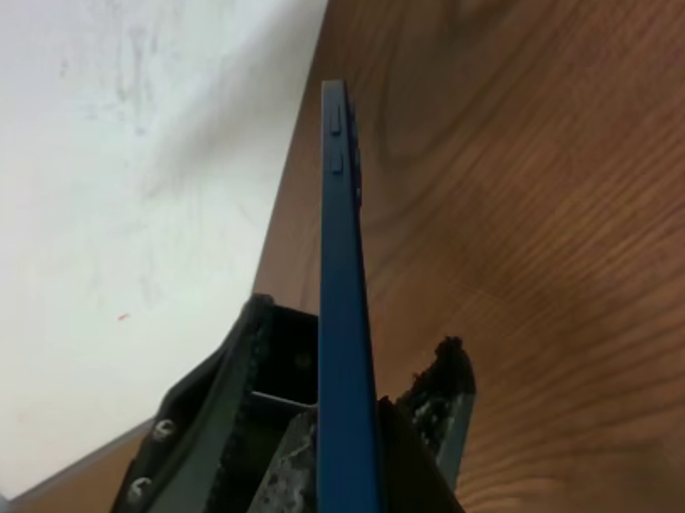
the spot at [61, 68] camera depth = 11.9 inches
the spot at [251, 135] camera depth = 17.7 inches
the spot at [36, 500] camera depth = 33.8 inches
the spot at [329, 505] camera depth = 2.6 inches
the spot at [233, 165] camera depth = 18.3 inches
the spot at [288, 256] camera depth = 22.6 inches
